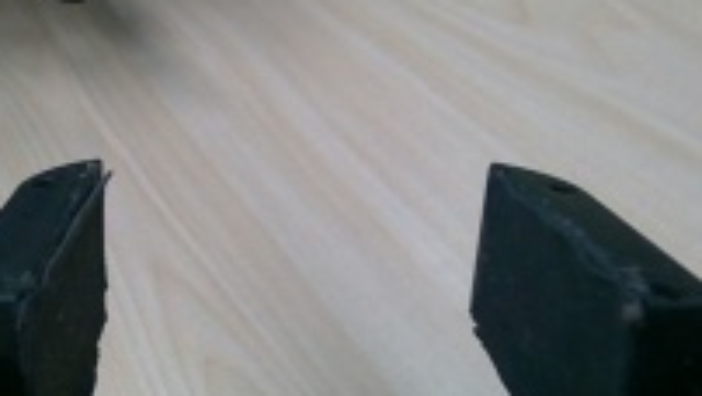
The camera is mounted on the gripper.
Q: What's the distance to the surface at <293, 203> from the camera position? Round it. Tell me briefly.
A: 0.26 meters from the camera.
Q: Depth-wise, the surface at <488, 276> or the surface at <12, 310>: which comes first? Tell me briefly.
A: The surface at <12, 310>, I think.
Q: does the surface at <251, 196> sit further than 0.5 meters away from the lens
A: No.
